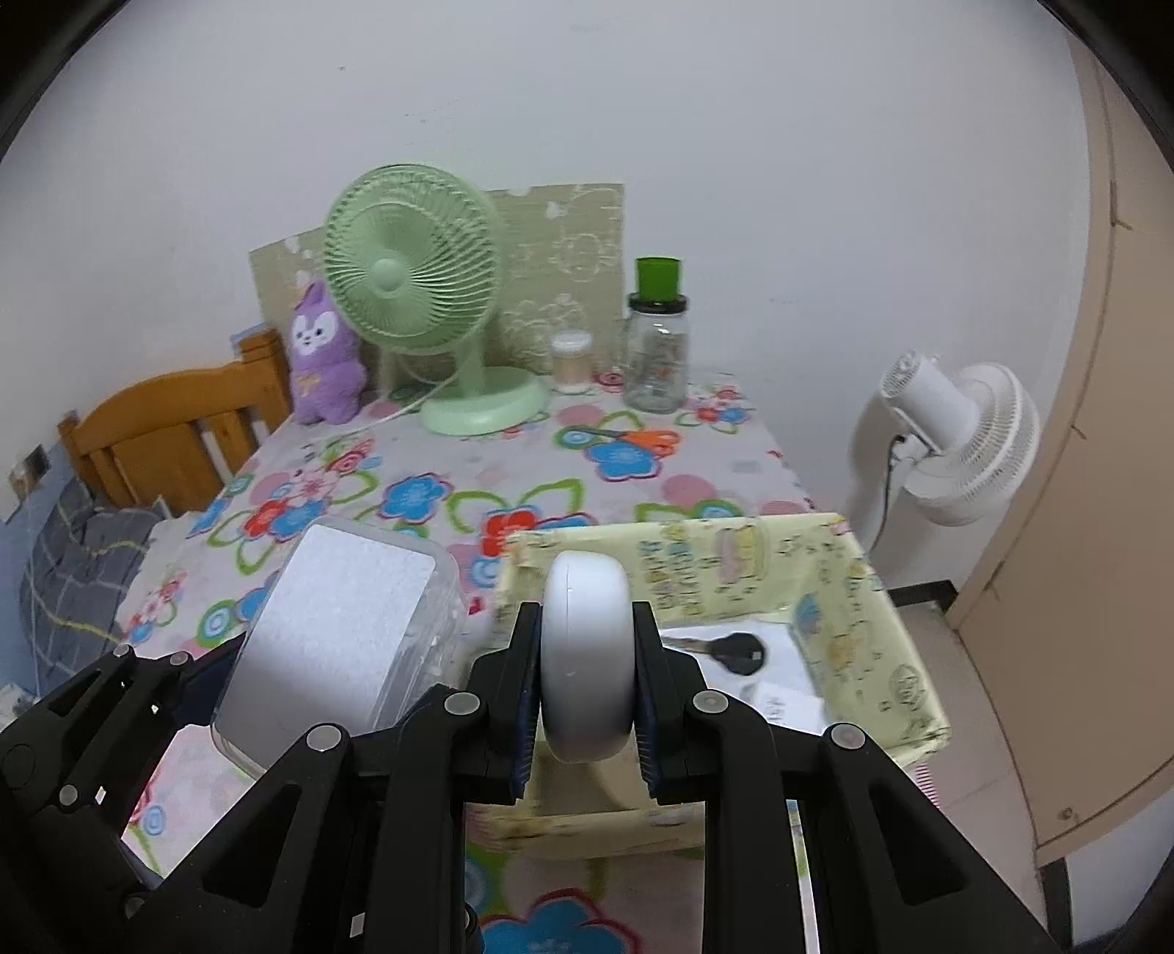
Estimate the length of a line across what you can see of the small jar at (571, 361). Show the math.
Real span ≈ 8.8 cm
Opposite edges: (571, 329), (571, 393)
Span in pixels = 393 − 329 = 64 px
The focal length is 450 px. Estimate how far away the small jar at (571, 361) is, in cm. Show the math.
Depth = focal length × real span ÷ span in pixels = 450 × 8.8 ÷ 64 = 61.9 cm
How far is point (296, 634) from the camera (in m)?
0.105
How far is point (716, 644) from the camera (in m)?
0.273
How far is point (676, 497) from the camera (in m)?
0.416
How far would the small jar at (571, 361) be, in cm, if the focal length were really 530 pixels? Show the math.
Depth = focal length × real span ÷ span in pixels = 530 × 8.8 ÷ 64 = 72.9 cm
